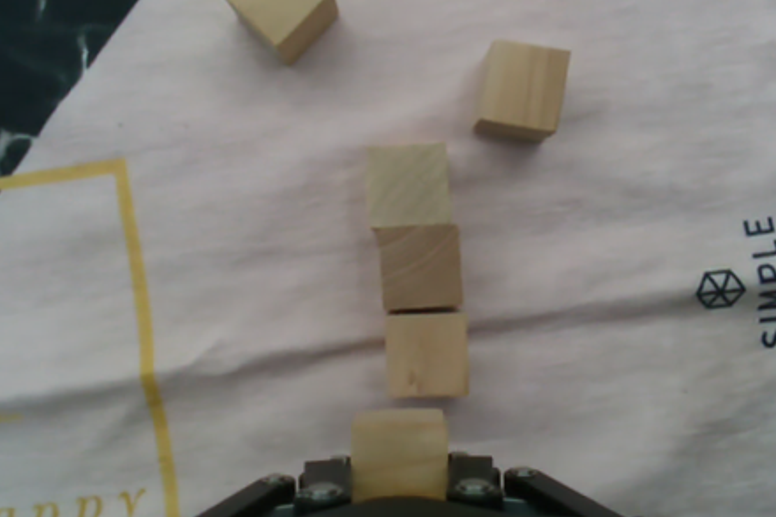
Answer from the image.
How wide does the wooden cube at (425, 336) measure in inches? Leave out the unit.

1.2

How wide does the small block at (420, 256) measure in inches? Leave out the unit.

1.1

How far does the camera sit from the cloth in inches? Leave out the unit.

12.4

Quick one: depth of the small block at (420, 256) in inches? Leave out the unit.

11.4

